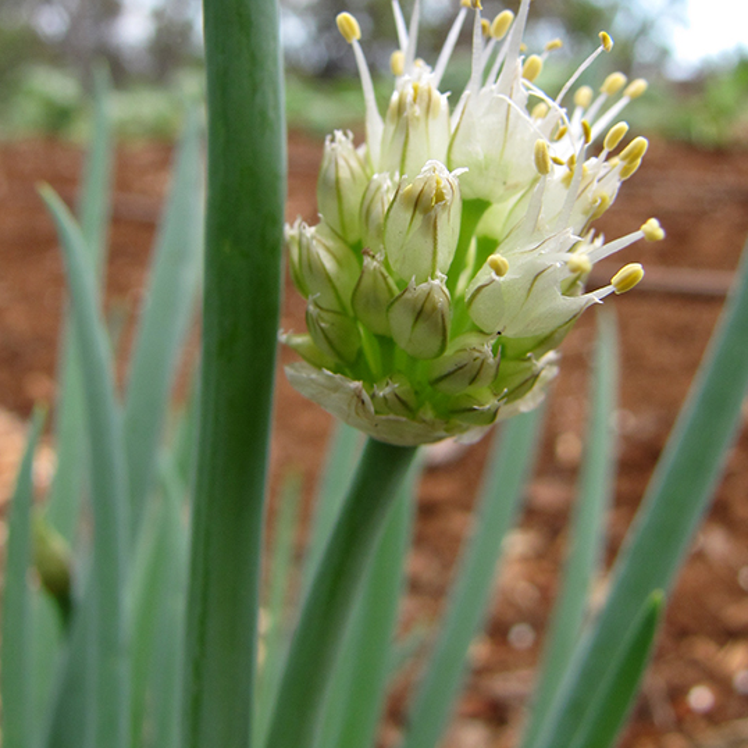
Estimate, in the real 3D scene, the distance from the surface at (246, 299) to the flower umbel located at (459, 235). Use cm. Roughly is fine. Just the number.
2
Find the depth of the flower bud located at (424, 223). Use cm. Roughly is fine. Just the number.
11
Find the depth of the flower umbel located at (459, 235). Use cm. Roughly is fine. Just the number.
11
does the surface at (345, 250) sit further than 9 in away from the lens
nope
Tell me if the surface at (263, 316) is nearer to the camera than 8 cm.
nope
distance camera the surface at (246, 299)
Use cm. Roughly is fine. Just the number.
11
